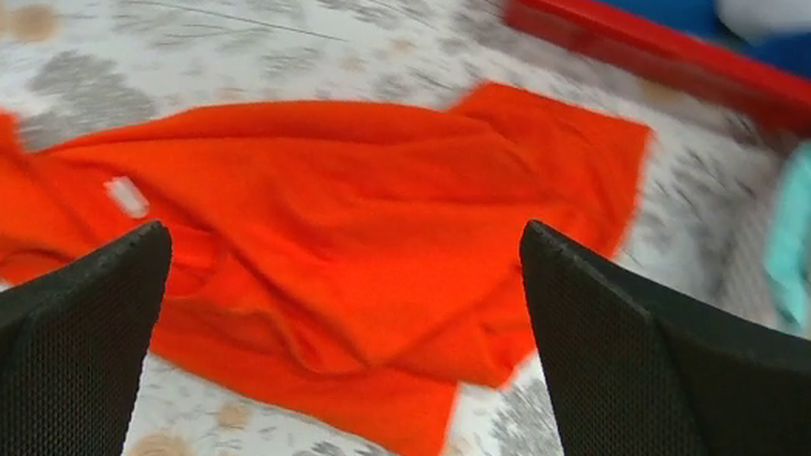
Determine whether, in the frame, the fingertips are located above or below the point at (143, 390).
above
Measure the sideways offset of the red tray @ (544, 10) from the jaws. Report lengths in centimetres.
right: 12.1
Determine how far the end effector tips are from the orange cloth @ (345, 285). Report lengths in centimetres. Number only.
23.3
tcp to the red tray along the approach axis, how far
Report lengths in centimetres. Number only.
22.9
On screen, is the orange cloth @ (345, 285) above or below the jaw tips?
below
